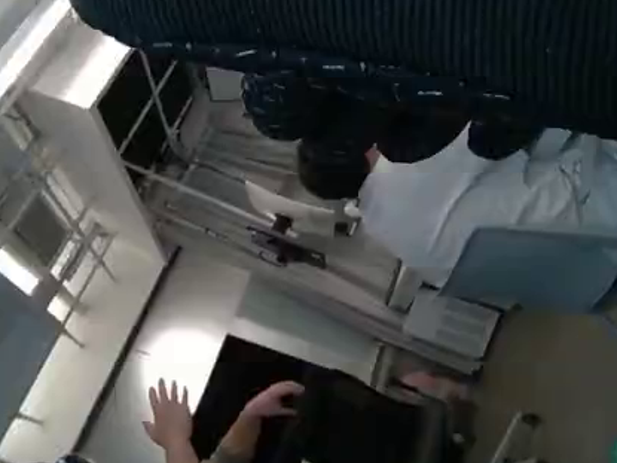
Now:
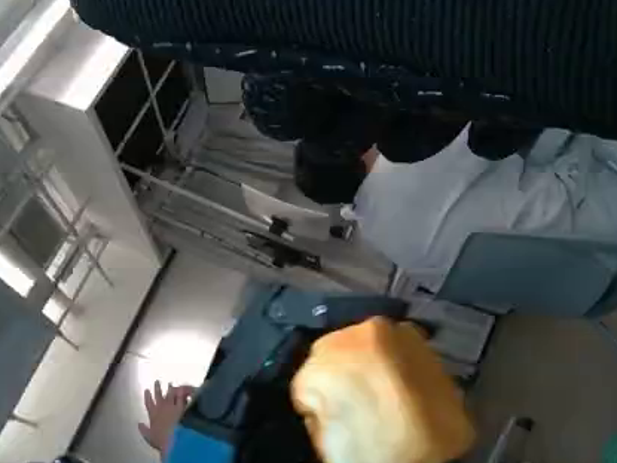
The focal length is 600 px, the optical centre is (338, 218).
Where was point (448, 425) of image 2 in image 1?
moved
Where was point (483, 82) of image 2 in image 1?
on the gripper
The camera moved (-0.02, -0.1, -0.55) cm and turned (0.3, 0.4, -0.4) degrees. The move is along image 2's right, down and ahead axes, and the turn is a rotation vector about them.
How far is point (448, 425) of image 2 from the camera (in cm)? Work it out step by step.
In image 1: it moved, so can't triangulate
Depth ≈ 15.5 cm
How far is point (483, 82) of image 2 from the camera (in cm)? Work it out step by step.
In image 1: it moves with the camera, so can't triangulate
Depth ≈ 8.3 cm
